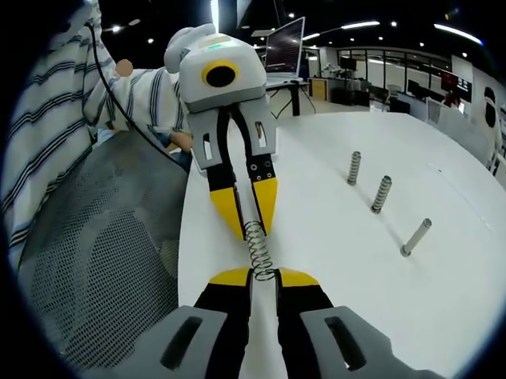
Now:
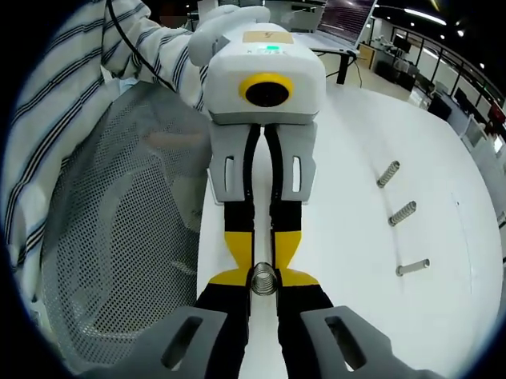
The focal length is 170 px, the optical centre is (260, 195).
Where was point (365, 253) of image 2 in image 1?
[356, 245]
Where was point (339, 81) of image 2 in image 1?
[294, 114]
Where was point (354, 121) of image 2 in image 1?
[312, 140]
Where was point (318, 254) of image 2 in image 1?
[303, 261]
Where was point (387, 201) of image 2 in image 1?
[363, 194]
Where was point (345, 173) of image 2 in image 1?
[312, 183]
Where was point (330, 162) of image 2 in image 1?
[294, 178]
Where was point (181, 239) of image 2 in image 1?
[160, 277]
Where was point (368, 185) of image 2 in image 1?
[338, 186]
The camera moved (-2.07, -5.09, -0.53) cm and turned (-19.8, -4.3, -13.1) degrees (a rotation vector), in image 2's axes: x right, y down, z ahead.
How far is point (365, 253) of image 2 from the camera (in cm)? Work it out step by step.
Same point in image 1: (356, 245)
Lens distortion: too large to triangulate
Depth ≈ 18.4 cm
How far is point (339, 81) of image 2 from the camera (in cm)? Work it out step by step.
Same point in image 1: (294, 114)
Lens distortion: too large to triangulate
Depth ≈ 54.9 cm
